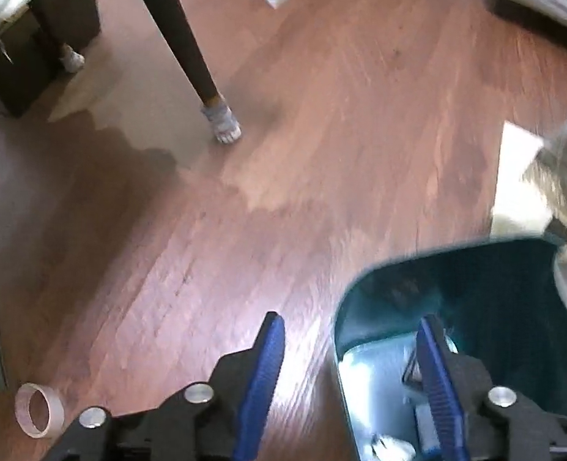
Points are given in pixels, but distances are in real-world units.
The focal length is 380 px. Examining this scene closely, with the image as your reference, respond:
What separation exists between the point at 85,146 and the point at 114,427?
0.745m

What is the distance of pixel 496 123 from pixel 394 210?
0.335 meters

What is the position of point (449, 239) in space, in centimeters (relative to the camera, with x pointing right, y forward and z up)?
(26.7, 56.5, -1.4)

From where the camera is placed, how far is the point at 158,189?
62.6 centimetres

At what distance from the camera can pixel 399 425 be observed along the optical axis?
0.434 m

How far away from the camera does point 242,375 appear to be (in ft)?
0.293

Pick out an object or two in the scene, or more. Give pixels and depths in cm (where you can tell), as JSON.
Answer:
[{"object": "white tape roll", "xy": [39, 410]}, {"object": "teal trash bin", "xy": [513, 312], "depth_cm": 34.3}, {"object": "dark table leg", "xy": [177, 24], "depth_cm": 43.3}]

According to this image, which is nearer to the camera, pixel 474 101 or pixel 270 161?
pixel 270 161

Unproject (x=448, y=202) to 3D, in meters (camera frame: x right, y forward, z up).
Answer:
(0.278, 0.594, 0.047)

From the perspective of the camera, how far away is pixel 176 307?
537mm

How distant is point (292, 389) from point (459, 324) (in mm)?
245

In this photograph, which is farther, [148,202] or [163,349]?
[148,202]

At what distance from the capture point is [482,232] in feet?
1.861

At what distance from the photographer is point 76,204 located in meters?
0.622

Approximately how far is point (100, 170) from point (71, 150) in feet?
0.359

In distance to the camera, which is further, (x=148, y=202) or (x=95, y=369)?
(x=148, y=202)

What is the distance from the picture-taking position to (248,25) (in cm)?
82.9

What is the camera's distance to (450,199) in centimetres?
59.6
